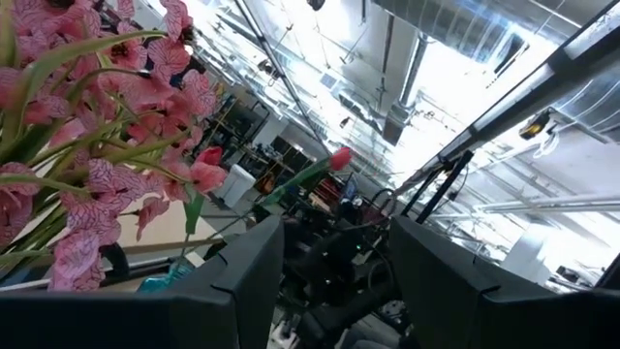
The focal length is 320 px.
So in this frame, is the gripper off to the right or the left of the stem near (31, 179)?
right
Should the stem near (31, 179) go down or up in the frame in order to reach the long leaf near (33, 77)?
up
Hey, the gripper's getting a bit close to the long leaf near (33, 77) — which way should it scoot sideways to line up?
left
